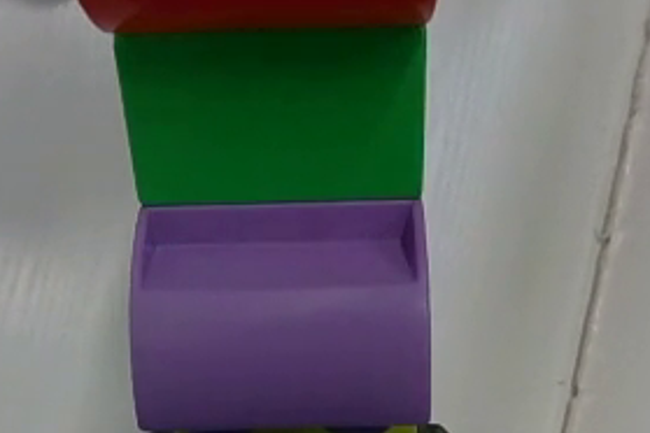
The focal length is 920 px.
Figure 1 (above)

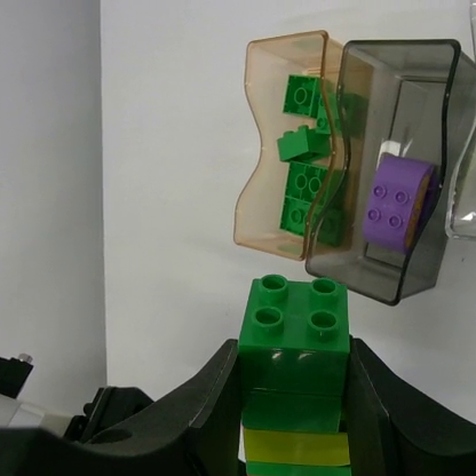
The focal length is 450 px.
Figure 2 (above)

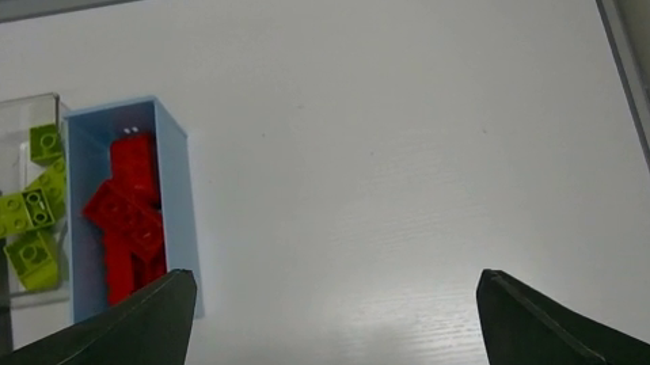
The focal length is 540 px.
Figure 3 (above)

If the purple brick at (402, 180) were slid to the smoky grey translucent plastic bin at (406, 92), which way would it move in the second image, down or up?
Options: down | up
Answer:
up
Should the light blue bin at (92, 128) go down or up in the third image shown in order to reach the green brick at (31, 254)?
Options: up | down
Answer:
down
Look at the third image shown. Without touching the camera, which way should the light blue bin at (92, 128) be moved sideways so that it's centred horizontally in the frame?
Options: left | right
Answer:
right
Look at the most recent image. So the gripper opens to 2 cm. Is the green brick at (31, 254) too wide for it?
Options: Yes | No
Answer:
Yes
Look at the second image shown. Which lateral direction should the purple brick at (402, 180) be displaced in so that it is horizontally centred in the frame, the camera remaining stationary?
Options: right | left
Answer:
left
